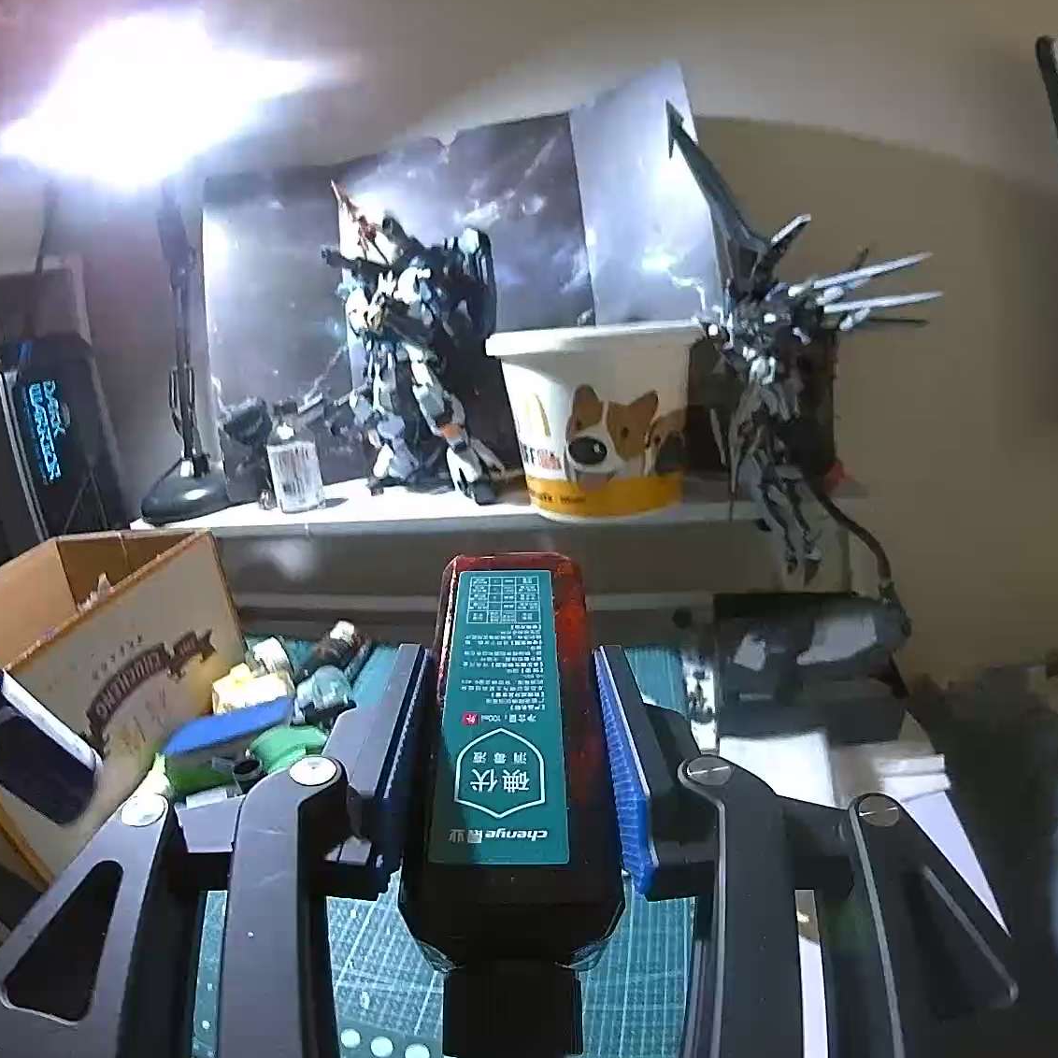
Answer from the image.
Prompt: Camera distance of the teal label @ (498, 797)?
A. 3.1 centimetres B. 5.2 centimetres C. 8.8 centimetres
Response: C

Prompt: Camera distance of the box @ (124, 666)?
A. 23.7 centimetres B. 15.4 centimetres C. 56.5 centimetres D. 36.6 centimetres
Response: D

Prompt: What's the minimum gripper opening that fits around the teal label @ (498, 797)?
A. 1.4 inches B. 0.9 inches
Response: B

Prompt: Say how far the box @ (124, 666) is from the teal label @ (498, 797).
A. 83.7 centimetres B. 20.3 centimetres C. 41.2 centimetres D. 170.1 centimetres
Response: C

